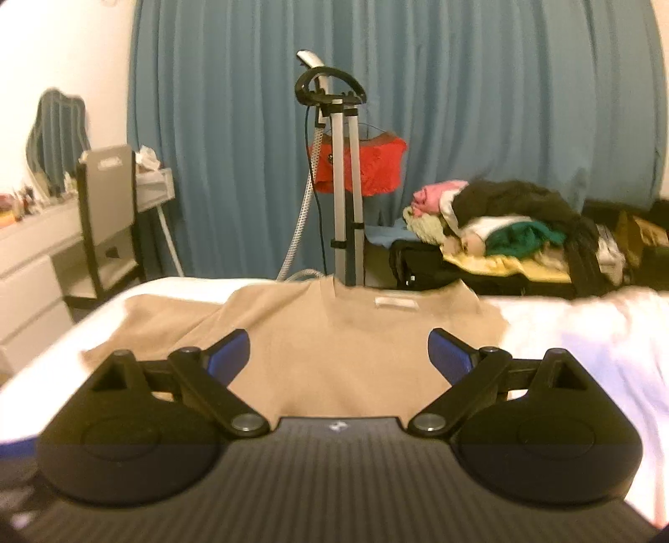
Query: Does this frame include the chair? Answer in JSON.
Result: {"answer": true}
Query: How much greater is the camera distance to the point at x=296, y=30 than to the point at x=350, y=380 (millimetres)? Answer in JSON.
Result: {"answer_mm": 854}
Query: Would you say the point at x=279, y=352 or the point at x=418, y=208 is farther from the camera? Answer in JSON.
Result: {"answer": "point at x=418, y=208"}
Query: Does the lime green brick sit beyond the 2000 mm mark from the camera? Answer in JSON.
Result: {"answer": null}
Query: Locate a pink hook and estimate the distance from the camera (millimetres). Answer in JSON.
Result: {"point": null, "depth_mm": null}
